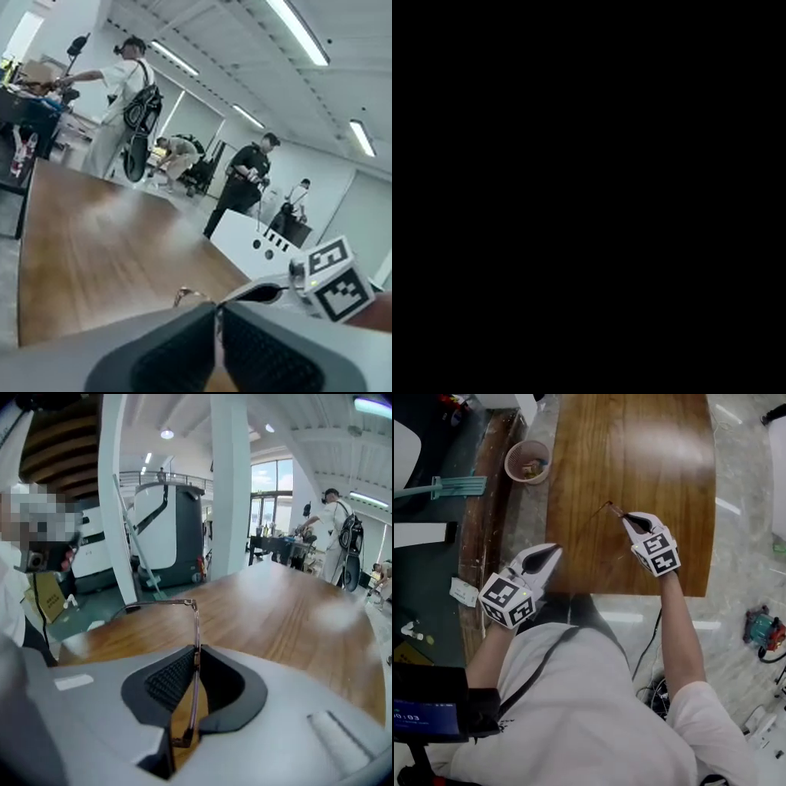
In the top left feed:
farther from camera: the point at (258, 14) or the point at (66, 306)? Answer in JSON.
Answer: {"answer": "point at (258, 14)"}
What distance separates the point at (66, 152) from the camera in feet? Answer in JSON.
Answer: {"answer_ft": 8.4}
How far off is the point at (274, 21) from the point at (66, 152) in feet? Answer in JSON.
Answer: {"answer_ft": 9.9}
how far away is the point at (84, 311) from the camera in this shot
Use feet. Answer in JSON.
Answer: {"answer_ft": 0.9}
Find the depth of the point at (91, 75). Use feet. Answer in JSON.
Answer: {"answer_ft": 5.2}
